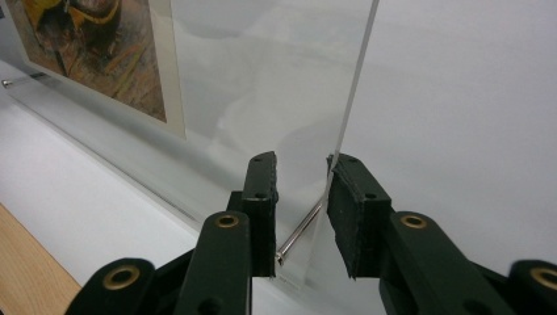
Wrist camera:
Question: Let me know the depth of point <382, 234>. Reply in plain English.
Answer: 7.6 cm, roughly.

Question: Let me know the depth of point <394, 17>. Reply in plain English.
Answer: 29.7 cm, roughly.

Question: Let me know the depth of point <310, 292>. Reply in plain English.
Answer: 14.3 cm, roughly.

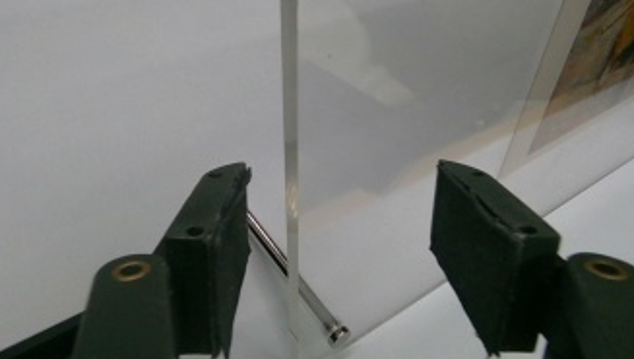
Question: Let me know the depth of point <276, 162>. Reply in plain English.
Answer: 19.0 cm, roughly.

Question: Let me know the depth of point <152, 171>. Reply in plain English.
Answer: 17.5 cm, roughly.

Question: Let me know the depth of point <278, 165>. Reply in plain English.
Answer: 18.9 cm, roughly.

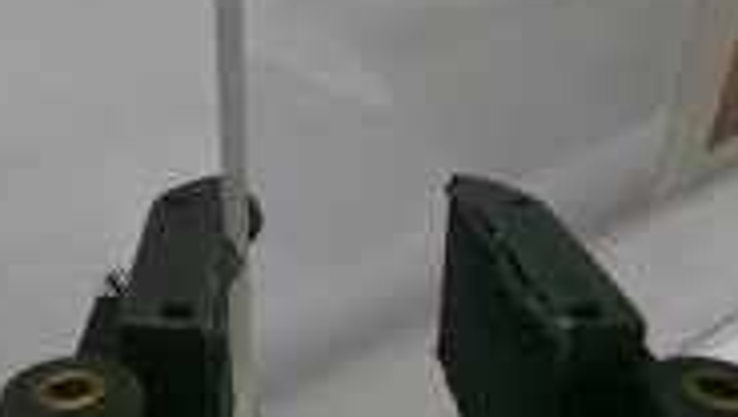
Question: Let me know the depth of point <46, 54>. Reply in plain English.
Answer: 20.0 cm, roughly.

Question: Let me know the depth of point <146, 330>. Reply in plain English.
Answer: 7.6 cm, roughly.

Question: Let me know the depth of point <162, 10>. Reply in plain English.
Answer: 22.1 cm, roughly.

